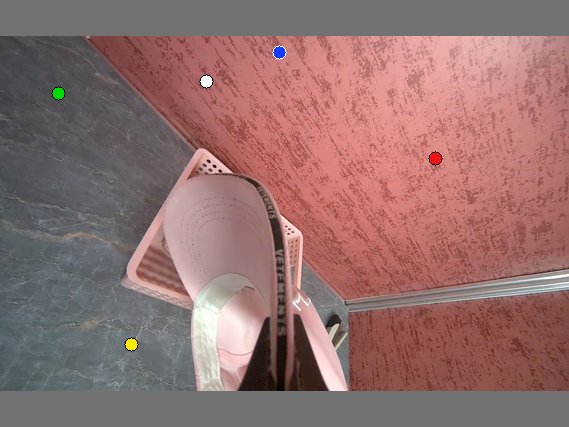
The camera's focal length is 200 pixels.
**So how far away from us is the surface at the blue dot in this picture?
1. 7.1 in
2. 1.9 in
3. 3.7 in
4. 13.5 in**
4. 13.5 in

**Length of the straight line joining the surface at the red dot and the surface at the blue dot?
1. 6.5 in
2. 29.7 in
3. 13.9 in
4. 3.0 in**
3. 13.9 in

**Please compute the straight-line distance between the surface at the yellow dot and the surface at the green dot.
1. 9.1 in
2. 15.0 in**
2. 15.0 in

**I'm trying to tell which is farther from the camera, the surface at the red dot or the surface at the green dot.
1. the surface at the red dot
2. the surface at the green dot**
1. the surface at the red dot

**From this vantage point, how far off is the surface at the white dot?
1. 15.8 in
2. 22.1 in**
1. 15.8 in

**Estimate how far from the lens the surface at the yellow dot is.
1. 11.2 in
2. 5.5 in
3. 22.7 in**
1. 11.2 in

